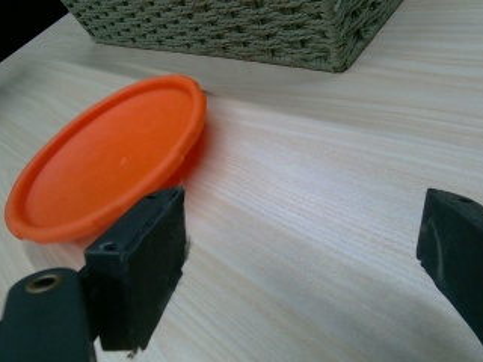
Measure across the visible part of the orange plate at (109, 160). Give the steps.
Physical size: about 14.2 cm
Edge pixels: (13, 234), (198, 89)
Apparent size = sqrt((198 - 13)^2 + (234 - 89)^2) = 235 px
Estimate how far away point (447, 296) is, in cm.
8.3
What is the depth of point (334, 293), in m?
0.13
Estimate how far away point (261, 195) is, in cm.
17.7
